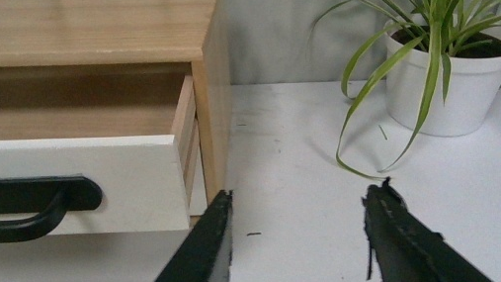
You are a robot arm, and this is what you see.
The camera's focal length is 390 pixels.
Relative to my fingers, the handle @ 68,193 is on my left.
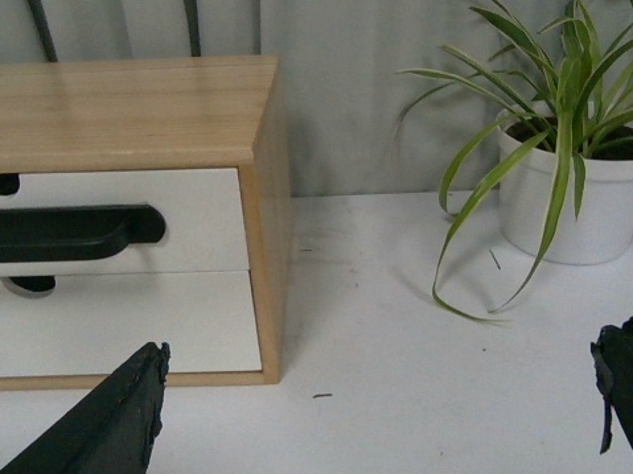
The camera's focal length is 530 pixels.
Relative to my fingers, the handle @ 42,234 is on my left.
